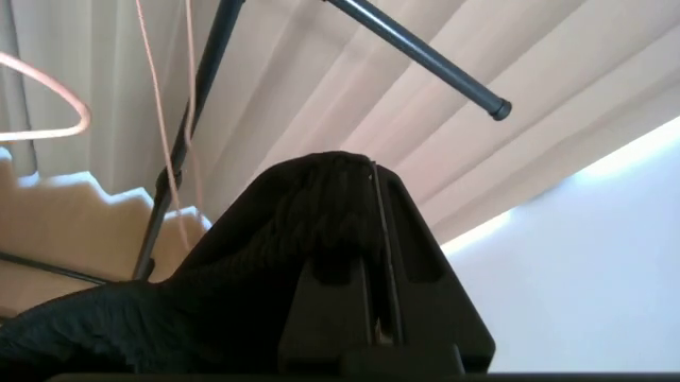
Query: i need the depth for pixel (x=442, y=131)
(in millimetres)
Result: It's roughly 925 millimetres from the lens.
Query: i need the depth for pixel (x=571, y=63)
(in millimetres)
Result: It's roughly 723 millimetres from the lens.
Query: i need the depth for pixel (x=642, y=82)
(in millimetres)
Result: It's roughly 738 millimetres from the lens.
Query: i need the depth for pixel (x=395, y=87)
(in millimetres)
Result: It's roughly 824 millimetres from the lens.
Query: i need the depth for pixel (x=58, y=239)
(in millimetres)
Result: It's roughly 1100 millimetres from the lens.
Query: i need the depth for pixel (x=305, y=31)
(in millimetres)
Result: It's roughly 731 millimetres from the lens.
